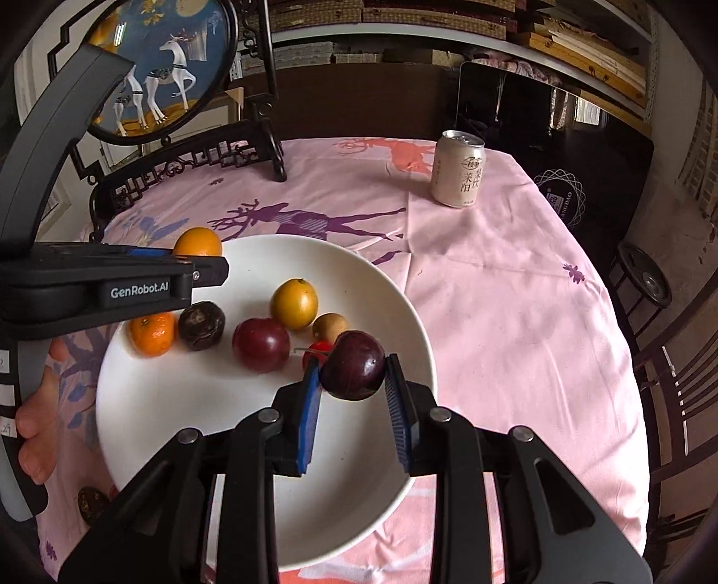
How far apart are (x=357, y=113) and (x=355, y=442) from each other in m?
1.053

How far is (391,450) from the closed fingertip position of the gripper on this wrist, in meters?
0.056

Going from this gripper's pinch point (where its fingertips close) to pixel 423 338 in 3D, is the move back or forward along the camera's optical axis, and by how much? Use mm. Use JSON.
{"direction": "forward", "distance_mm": 39}

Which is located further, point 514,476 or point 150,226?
point 150,226

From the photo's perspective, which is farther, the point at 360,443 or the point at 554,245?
the point at 554,245

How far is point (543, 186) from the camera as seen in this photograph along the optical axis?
845 mm

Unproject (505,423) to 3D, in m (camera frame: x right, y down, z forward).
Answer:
(0.104, 0.090, 0.155)

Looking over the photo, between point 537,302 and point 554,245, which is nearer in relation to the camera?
point 537,302

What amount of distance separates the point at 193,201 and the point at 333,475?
1.349 ft

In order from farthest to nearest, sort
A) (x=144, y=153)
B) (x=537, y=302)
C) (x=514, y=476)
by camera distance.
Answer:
(x=144, y=153) > (x=537, y=302) > (x=514, y=476)

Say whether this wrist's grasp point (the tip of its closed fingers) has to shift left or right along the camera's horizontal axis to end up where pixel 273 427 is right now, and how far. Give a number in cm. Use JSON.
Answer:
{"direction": "left", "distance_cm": 2.5}

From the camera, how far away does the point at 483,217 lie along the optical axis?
1.005ft

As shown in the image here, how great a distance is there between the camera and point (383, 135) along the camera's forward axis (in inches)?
36.35

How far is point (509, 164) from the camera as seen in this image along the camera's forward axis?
422 mm

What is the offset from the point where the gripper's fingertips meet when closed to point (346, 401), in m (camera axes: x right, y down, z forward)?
(-0.007, 0.034, 0.042)

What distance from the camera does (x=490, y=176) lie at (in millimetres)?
383

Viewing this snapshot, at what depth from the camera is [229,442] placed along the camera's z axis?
2.65 inches

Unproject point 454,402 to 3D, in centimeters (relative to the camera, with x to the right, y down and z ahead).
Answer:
(6.8, 7.5, 17.0)

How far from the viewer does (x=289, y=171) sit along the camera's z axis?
0.404 meters

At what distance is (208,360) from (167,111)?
0.402 m

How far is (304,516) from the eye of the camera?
0.119 metres

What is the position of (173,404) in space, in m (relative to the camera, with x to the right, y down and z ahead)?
(-0.137, 0.084, 0.164)

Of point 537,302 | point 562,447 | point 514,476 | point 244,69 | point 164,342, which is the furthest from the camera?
point 244,69

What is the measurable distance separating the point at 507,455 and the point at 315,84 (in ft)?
3.752

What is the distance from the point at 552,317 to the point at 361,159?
367 mm

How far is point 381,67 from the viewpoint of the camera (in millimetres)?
739

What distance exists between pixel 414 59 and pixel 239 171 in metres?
0.876
